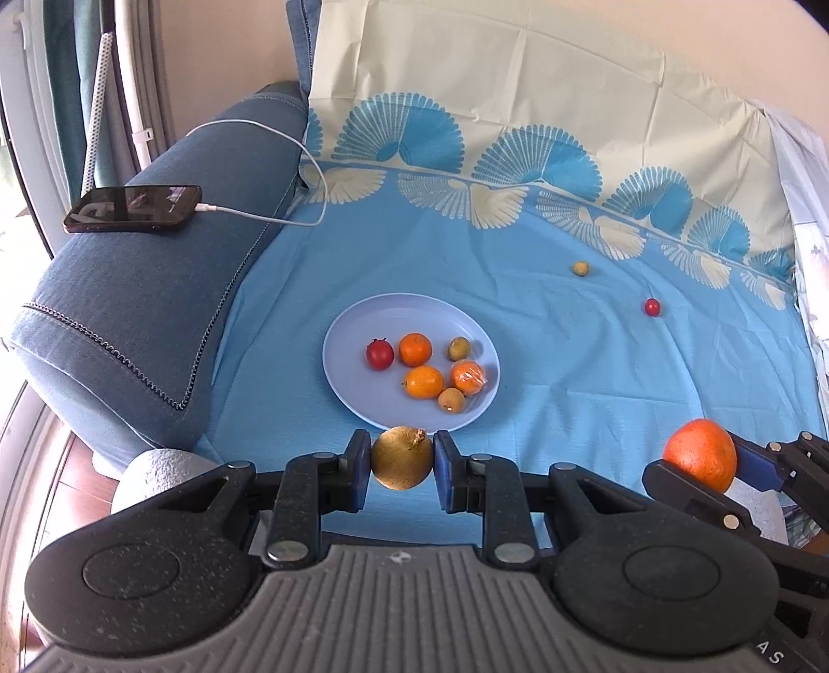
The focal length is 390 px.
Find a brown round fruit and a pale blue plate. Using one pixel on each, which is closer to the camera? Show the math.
Brown round fruit: pixel (402, 458), depth ≈ 12.9 cm
Pale blue plate: pixel (358, 316), depth ≈ 45.6 cm
Compare the depths: 12.9 < 45.6
Answer: brown round fruit
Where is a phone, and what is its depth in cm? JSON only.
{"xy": [132, 208], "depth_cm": 31.0}
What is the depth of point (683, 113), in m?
0.566
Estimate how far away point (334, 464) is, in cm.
10.3
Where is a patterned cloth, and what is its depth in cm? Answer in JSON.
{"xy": [570, 363], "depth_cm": 46.8}
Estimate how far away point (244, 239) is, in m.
0.457
